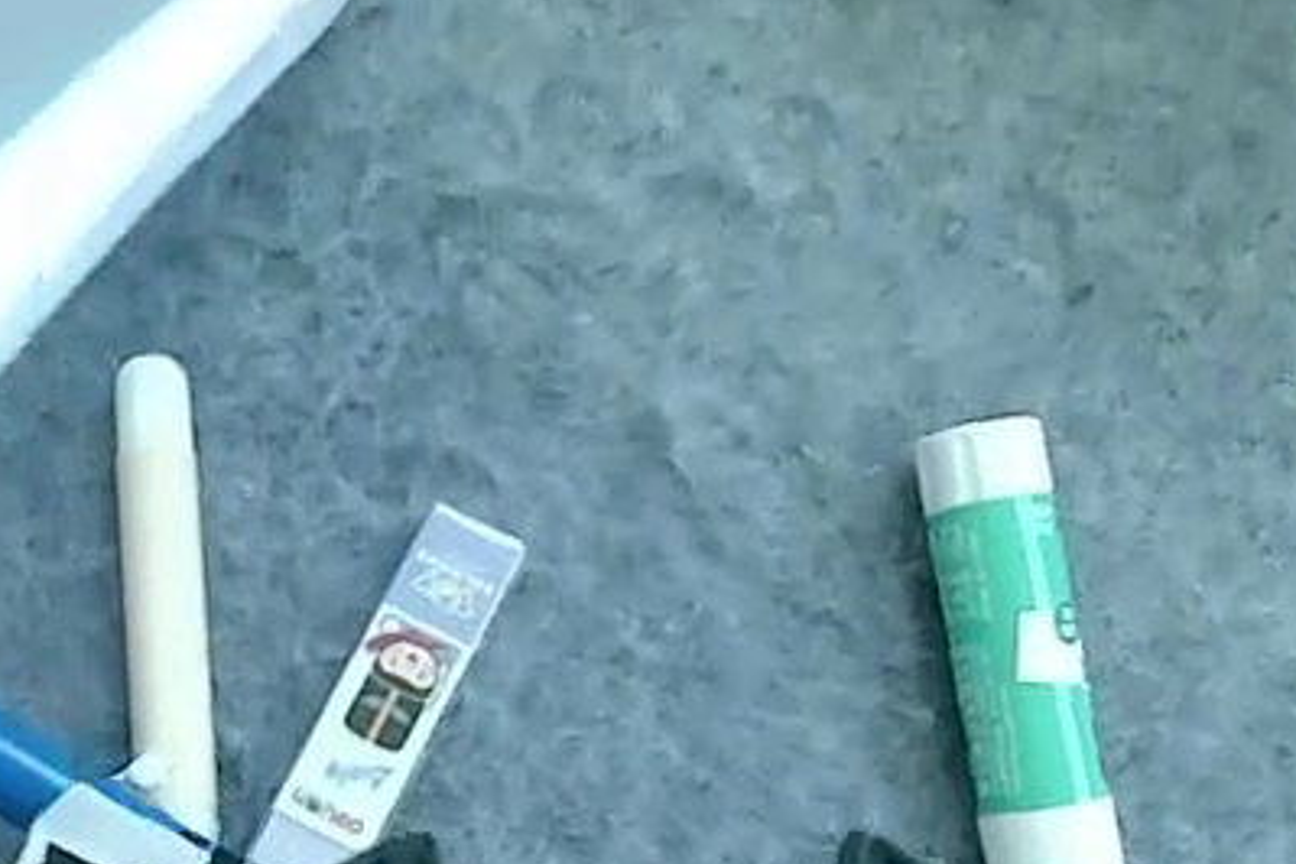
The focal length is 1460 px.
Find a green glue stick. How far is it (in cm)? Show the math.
Position in the image: (1015, 686)
Edge pixels: (956, 700), (1087, 676)
Size in the image = √((1087 − 956)² + (700 − 676)²) = 133 px
True size ≈ 1.9 cm
Distance = focal length × true size / size in the image = 1460 × 1.9 / 133 = 20.9 cm
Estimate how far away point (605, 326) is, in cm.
24.1
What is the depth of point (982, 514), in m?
0.22
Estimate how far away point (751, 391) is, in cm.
24.2
